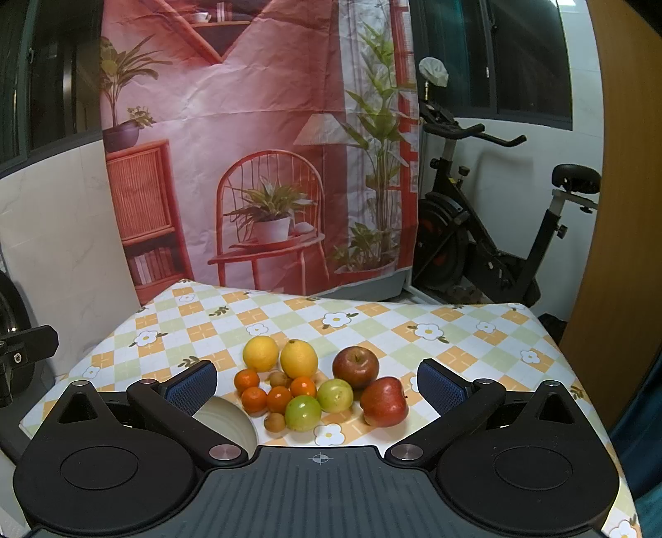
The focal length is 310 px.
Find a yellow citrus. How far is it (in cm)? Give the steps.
Position in the image: (260, 350)
Endpoints: (260, 335), (260, 371)
Size in pixels = 371 - 335 = 36 px
Real size: about 5.5 cm
Distance = focal length * real size / size in pixels = 310 * 5.5 / 36 = 47.4 cm
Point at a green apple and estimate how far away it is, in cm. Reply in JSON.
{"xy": [334, 395], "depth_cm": 37.3}
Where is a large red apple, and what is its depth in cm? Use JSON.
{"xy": [382, 402], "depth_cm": 34.2}
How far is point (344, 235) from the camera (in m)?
1.23
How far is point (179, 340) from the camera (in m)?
0.55
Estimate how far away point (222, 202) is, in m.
0.94
